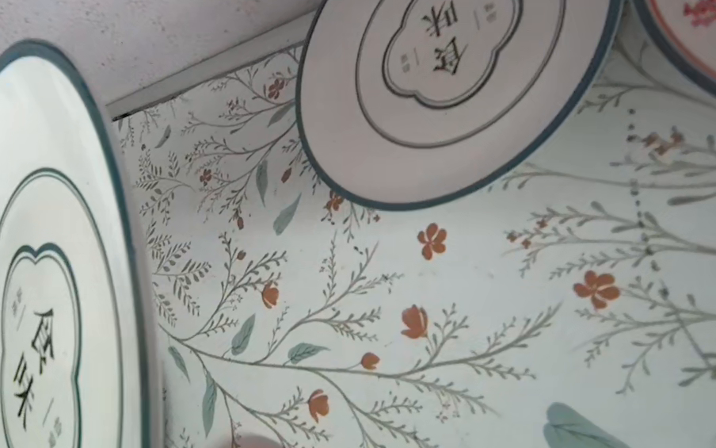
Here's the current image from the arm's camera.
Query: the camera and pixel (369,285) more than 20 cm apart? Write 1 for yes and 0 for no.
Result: 1
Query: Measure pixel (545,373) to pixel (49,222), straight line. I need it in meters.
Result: About 0.207 m
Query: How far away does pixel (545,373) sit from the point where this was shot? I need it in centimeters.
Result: About 25.4 cm
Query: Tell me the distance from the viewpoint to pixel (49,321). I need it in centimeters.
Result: About 14.2 cm
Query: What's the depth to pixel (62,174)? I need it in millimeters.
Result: About 123 mm
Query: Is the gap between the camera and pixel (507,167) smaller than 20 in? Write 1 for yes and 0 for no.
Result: 1
